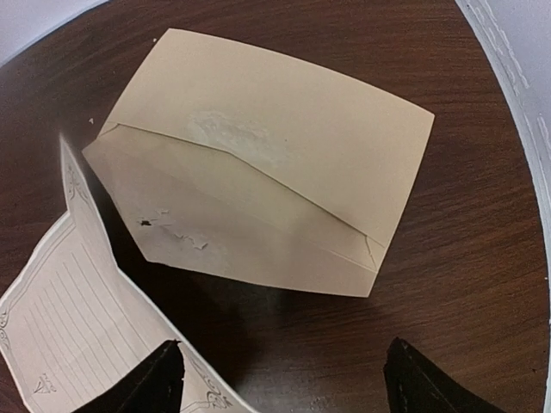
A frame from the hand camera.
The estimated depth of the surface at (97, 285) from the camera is 6.7in.
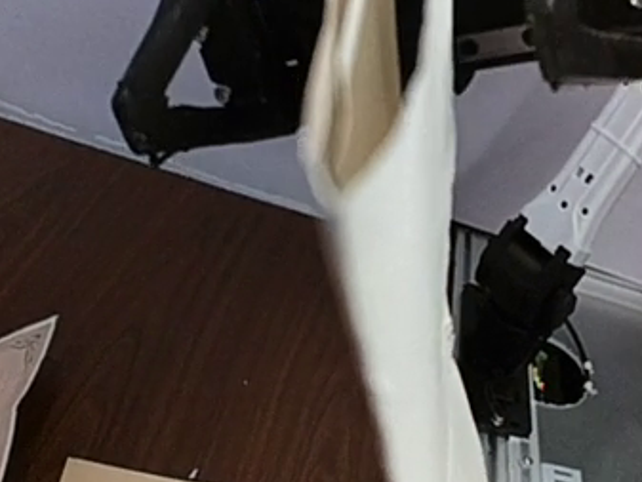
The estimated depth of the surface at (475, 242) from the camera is 30.1in.
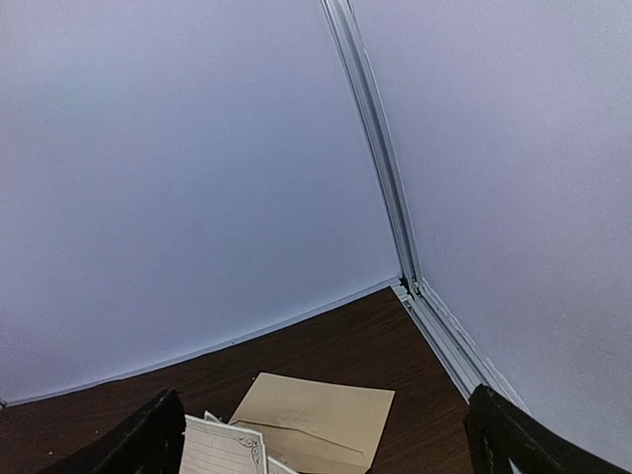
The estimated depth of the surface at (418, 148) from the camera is 15.9in.
